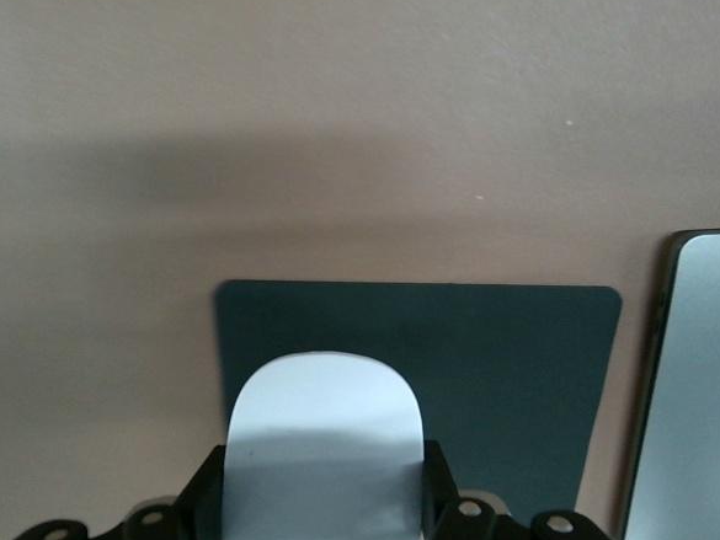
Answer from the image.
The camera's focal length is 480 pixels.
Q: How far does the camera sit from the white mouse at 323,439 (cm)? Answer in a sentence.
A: The distance from the camera to the white mouse at 323,439 is 13.5 cm.
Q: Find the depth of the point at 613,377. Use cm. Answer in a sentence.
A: Measured from the camera, the point at 613,377 is 25.3 cm away.
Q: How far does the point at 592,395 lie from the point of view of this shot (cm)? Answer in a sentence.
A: The point at 592,395 appears at a camera distance of 25.6 cm.
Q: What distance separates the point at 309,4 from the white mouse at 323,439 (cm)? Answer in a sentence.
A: A straight line from the point at 309,4 to the white mouse at 323,439 would be 17.0 cm long.
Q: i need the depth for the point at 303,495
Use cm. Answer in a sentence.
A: Looking through the camera, the point at 303,495 is about 13.2 cm away.
